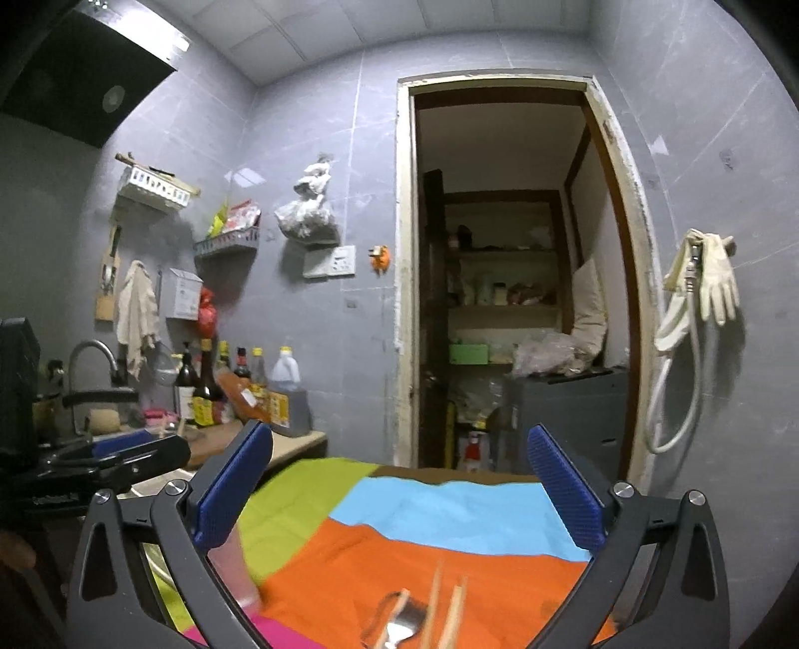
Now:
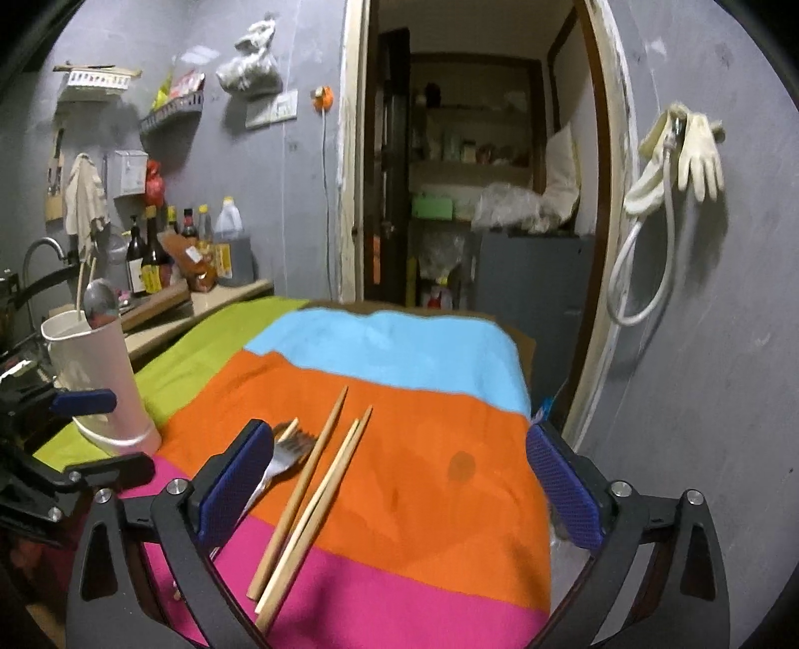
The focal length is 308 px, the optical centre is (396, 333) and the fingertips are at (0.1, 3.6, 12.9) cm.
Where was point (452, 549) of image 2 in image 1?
out of view
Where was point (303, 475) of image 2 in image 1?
[424, 636]
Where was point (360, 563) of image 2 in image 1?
out of view
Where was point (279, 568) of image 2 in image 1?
out of view
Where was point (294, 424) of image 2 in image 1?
[404, 594]
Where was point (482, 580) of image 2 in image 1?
out of view
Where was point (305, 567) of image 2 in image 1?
out of view
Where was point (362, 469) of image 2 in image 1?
[472, 626]
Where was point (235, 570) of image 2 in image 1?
out of view
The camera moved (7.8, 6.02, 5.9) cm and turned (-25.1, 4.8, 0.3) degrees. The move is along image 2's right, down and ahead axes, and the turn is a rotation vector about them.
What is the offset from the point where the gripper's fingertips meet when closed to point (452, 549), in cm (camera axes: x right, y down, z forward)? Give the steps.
In image 1: out of view, so can't triangulate
Depth ≈ 15.3 cm
Right of the camera ≈ 3.5 cm
Down from the camera ≈ 13.4 cm
Offset = (right, down, depth) - fingertips = (3.5, 13.4, 15.3) - (0.1, 3.6, 12.9) = (3.4, 9.8, 2.4) cm
Between the fingers? no
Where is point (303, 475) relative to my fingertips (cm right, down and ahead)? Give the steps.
In image 1: (424, 636)
Lens distortion: too large to triangulate
Depth ≈ 20.4 cm
Right of the camera ≈ -6.9 cm
Down from the camera ≈ 10.5 cm
Offset = (right, down, depth) - fingertips = (-6.9, 10.5, 20.4) - (0.1, 3.6, 12.9) = (-7.0, 6.9, 7.5) cm
Between the fingers? no
